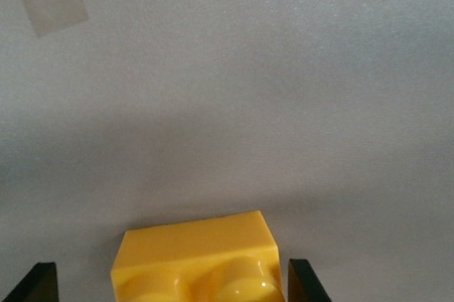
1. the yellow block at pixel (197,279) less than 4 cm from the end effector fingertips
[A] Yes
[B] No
A
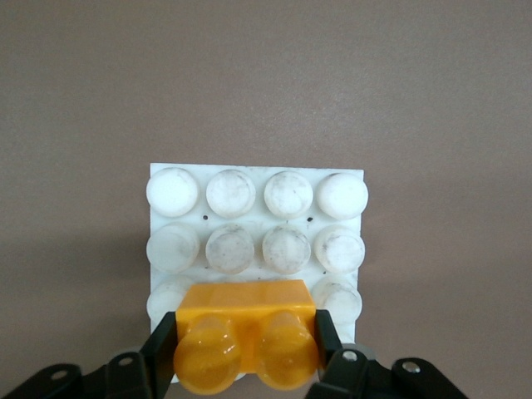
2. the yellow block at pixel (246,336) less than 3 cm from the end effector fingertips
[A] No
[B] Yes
B
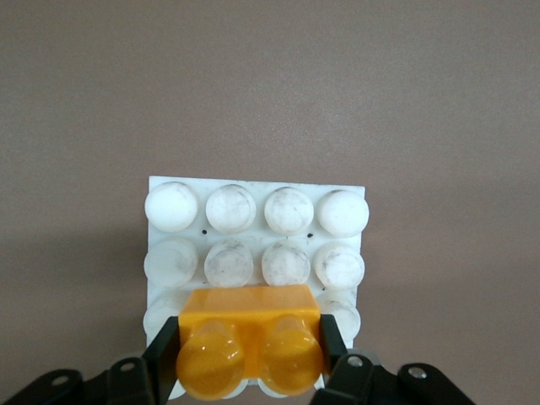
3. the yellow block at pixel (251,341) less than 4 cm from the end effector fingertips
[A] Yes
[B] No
A
